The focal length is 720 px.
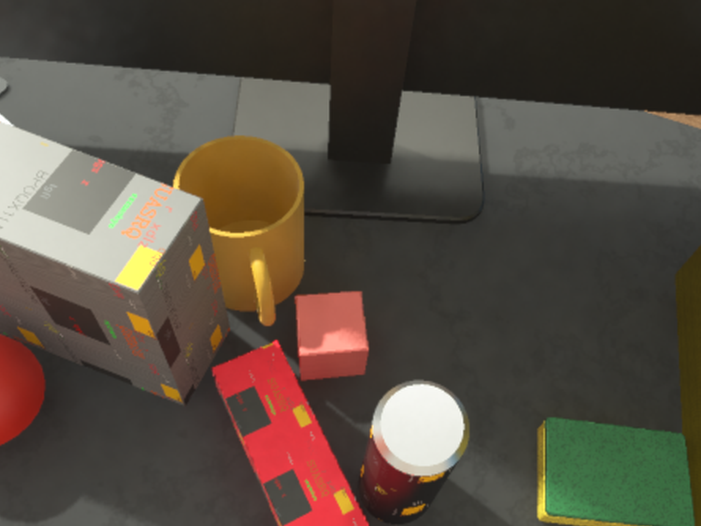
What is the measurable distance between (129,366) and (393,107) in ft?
0.890

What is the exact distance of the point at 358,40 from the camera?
1.680ft

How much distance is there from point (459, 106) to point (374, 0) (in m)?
0.209

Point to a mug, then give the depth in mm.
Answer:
[249, 202], 578 mm

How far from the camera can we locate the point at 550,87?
578 mm

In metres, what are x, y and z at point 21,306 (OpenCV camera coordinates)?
(-0.201, 0.027, 0.472)

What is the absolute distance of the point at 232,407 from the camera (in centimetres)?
48.4

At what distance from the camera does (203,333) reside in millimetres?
499

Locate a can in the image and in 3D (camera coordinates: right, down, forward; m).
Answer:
(411, 451), at (0.033, 0.099, 0.375)

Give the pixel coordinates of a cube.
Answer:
[331,334]

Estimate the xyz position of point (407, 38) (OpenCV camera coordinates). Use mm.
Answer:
(41, -159, 508)

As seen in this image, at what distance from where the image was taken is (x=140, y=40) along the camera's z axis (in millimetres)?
558

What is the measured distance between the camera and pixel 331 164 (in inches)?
24.65

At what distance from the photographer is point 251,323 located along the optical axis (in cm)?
55.7

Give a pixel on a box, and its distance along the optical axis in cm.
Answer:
(30, 237), 39.2 cm

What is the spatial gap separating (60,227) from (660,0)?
42.4 centimetres

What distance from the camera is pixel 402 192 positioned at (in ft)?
2.017
